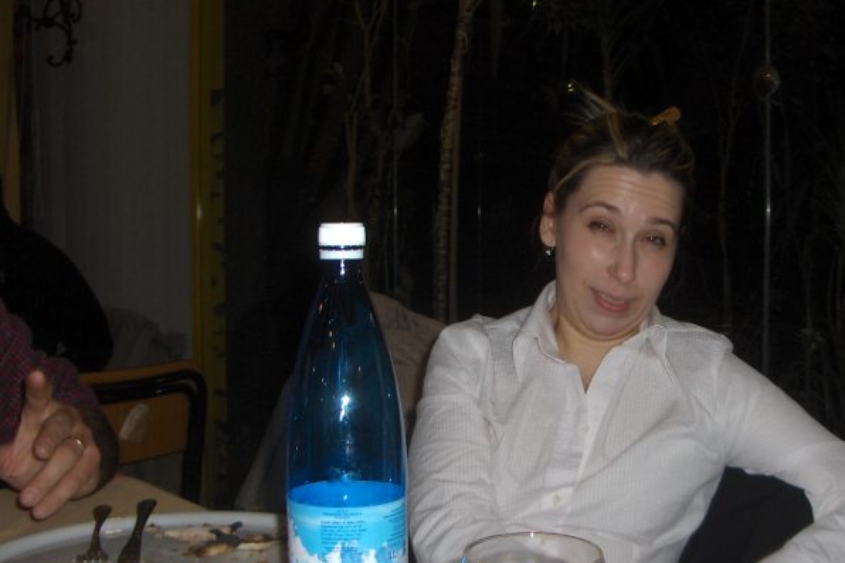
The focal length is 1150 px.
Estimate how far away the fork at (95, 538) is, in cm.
104.0
